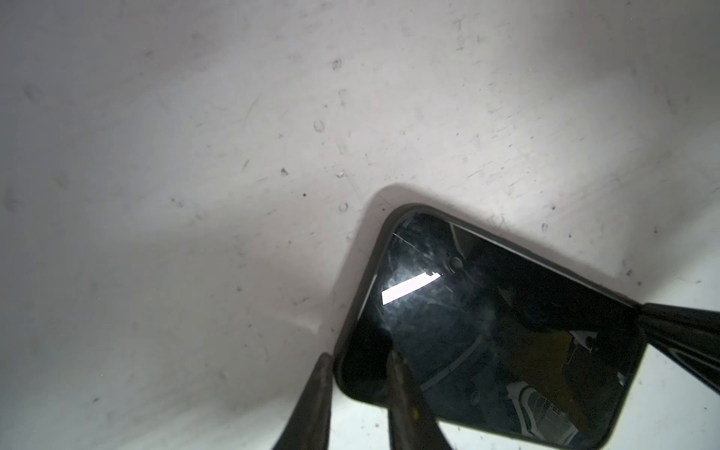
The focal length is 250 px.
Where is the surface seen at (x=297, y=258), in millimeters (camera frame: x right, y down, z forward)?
(-23, 14, 94)

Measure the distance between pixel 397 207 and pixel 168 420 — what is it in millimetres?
111

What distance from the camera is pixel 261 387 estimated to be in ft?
0.32

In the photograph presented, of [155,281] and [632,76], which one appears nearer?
[155,281]

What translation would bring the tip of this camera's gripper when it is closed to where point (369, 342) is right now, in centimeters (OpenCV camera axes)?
(0.5, -0.7, 0.3)

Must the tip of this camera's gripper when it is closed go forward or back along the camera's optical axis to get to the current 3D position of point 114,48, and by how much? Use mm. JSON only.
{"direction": "back", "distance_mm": 17}

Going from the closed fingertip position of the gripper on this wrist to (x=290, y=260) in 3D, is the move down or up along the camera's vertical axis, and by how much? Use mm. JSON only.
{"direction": "up", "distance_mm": 37}

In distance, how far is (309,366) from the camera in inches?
3.97

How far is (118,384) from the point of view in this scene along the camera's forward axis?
87 millimetres

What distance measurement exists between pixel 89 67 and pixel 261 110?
5.0cm

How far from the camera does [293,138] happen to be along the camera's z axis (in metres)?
0.09

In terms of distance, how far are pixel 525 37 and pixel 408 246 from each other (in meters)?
0.09

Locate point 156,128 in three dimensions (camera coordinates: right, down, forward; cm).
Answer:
(-6.5, -2.7, 8.1)

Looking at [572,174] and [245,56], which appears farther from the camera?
[572,174]

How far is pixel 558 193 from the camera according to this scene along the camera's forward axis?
113mm

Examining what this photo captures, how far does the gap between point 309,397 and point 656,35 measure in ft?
0.66

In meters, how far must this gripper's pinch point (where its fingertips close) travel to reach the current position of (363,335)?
0.01

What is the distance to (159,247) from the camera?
0.09 metres

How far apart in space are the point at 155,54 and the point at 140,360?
3.75 inches

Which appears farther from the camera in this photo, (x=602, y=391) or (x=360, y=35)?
(x=602, y=391)

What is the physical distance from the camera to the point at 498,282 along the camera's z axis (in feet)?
0.34

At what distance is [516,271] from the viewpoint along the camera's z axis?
10.5 cm

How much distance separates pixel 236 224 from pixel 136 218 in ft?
0.10

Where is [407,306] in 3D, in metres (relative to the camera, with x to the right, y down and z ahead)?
(0.019, 0.031, 0.098)

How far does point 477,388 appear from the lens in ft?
0.36
